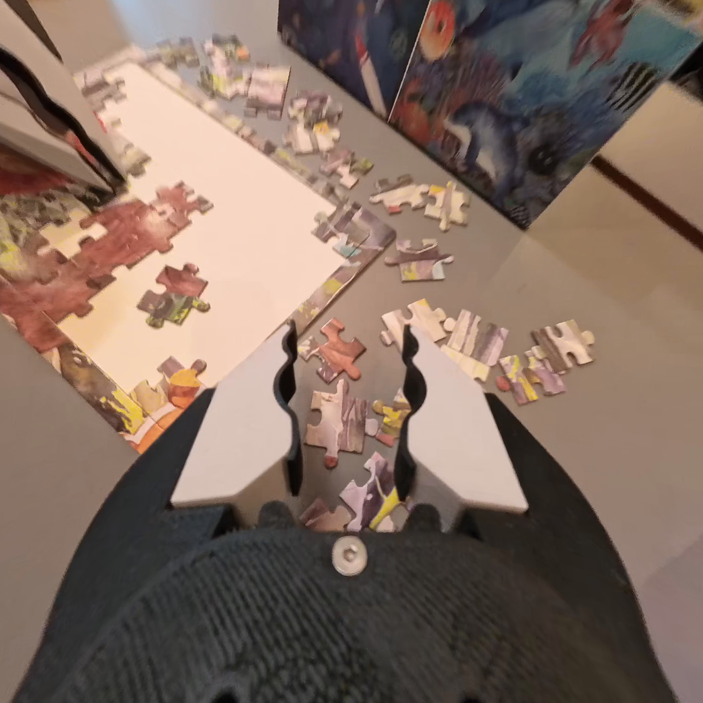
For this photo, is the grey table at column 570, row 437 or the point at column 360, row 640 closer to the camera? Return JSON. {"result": "point at column 360, row 640"}
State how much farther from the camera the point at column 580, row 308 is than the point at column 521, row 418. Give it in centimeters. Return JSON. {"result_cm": 3.0}
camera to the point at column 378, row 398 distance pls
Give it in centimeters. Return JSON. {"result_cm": 18.1}
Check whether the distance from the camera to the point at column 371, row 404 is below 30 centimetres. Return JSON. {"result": true}
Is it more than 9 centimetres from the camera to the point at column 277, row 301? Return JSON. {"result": true}
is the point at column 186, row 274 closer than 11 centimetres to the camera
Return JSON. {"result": false}
